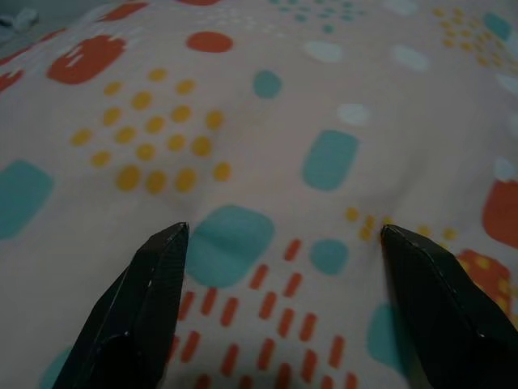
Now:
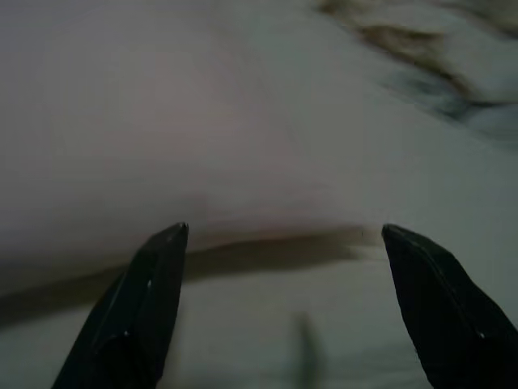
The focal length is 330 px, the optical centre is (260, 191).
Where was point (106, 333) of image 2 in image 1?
on the gripper
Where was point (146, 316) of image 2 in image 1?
on the gripper
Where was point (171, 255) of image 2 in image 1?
on the gripper
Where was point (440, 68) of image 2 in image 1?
out of view
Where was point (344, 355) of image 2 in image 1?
out of view
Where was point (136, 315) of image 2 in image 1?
on the gripper
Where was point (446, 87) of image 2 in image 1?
out of view
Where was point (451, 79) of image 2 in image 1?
out of view
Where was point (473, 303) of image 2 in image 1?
on the gripper
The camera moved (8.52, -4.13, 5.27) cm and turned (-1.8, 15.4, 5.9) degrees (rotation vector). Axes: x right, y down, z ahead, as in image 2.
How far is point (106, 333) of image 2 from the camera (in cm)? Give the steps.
Match in image 1: it moves with the camera, so can't triangulate
Estimated depth ≈ 6.5 cm
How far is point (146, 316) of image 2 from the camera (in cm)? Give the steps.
Match in image 1: it moves with the camera, so can't triangulate
Estimated depth ≈ 7.2 cm
